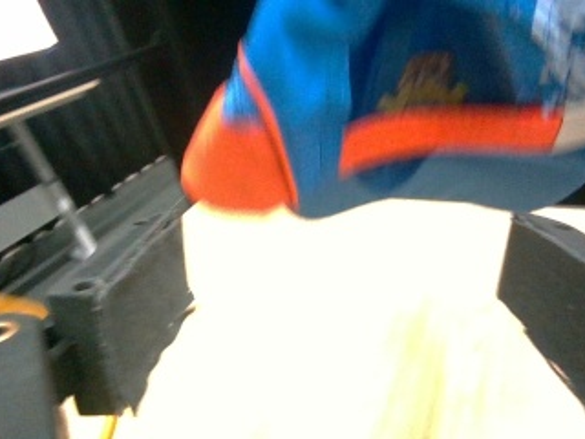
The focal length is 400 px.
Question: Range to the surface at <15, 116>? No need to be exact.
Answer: The estimated depth of the surface at <15, 116> from the camera is 109 cm.

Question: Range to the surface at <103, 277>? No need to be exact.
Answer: The estimated depth of the surface at <103, 277> from the camera is 7 cm.

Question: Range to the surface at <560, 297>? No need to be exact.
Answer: The estimated depth of the surface at <560, 297> from the camera is 8 cm.

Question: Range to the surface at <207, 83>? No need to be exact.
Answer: The estimated depth of the surface at <207, 83> from the camera is 148 cm.

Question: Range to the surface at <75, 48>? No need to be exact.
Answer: The estimated depth of the surface at <75, 48> from the camera is 226 cm.

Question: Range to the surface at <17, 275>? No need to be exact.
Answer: The estimated depth of the surface at <17, 275> from the camera is 185 cm.

